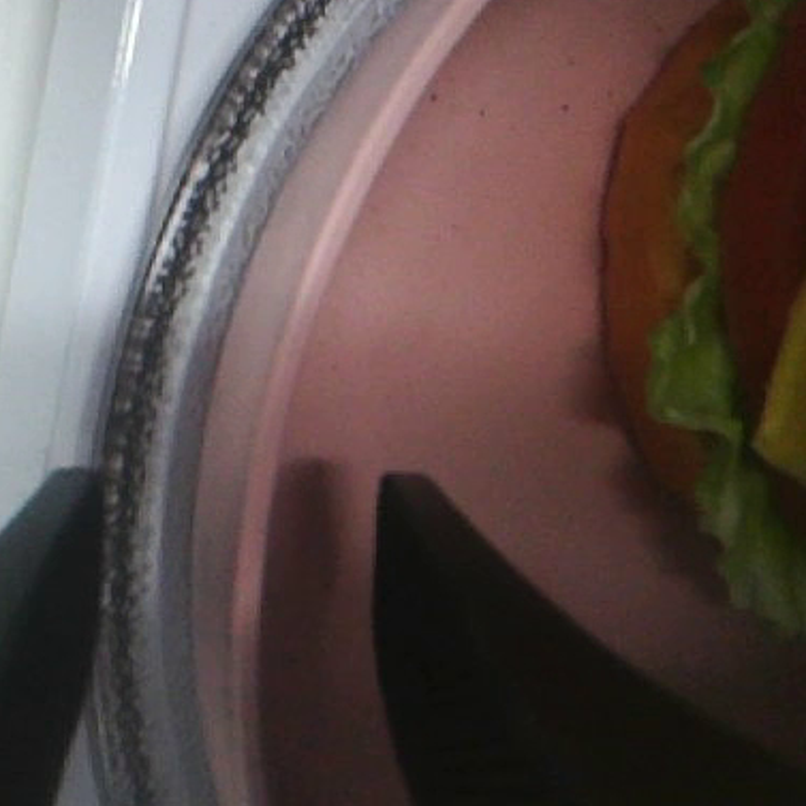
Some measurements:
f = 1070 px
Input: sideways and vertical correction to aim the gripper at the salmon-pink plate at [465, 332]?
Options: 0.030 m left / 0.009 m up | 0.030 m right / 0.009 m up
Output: 0.030 m right / 0.009 m up
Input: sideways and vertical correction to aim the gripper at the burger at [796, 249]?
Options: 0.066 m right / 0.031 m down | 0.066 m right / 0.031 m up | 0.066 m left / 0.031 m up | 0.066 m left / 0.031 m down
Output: 0.066 m right / 0.031 m up
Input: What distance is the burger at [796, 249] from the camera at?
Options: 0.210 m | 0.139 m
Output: 0.139 m
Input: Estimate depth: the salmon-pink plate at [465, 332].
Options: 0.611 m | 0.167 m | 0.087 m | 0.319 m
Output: 0.167 m
